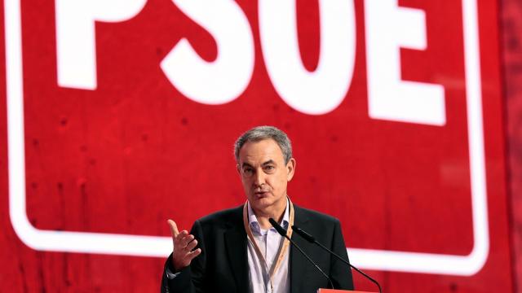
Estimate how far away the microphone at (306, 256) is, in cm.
742.2
